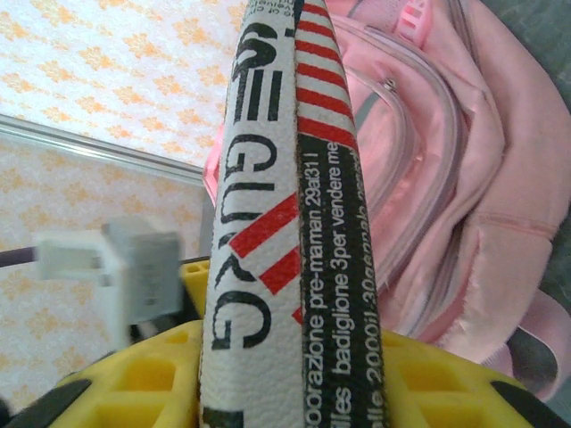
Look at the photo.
closer one? point (x=470, y=124) / point (x=143, y=193)
Answer in JSON. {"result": "point (x=470, y=124)"}
What is the true 3D distance from point (x=240, y=158) to point (x=432, y=218) (centimetres)? Answer in JSON. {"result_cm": 17.5}
What's farther from the viewpoint: point (x=144, y=54) or point (x=240, y=158)? Answer in JSON. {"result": "point (x=144, y=54)"}
Depth to point (x=415, y=386), please. Report lengths in centimetres. Answer in JSON. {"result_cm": 6.8}
I need to know which of point (x=283, y=195) and point (x=432, y=218) is farther from the camera. Answer in JSON. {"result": "point (x=432, y=218)"}
I want to know how far point (x=415, y=386) is from point (x=144, y=54). Report lengths in centimetres. Answer in JSON. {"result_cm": 66.4}
